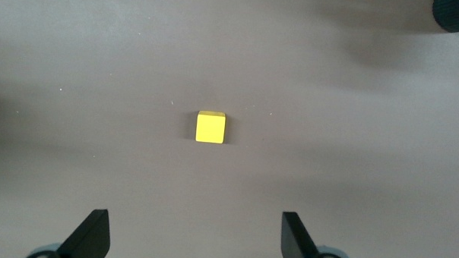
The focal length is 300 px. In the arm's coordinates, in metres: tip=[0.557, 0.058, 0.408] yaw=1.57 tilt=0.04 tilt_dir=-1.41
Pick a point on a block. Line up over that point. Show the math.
Block: pixel (211, 122)
Going straight down, the gripper lands at: (218, 120)
Offset right in the picture ≈ -0.012 m
Offset up in the picture ≈ -0.004 m
Picture right, in the arm's axes = (cos(yaw), sin(yaw)) = (cos(1.57), sin(1.57)) = (0.001, 1.000)
Picture up, in the arm's axes = (-sin(yaw), cos(yaw)) = (-1.000, 0.001)
Move = offset right × picture right + offset up × picture up = -0.012 × (0.001, 1.000) + (-0.004) × (-1.000, 0.001) = (0.004, -0.012) m
Target = tip + move = (0.557, 0.058) + (0.004, -0.012) = (0.561, 0.046) m
Length of the move = √(0.004² + (-0.012)²) = 0.013 m
Lined up before moving (within 0.02 m)? 0.013 < 0.02, so yes
